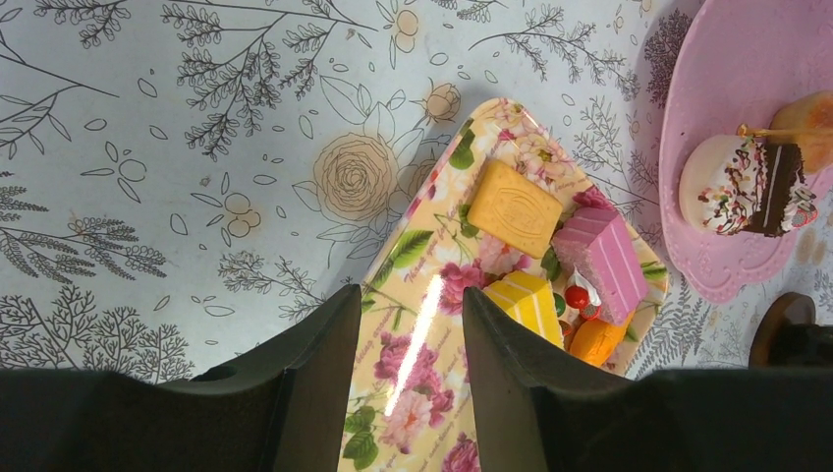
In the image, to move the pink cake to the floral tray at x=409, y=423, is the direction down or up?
Down.

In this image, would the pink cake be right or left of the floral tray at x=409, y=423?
Right.

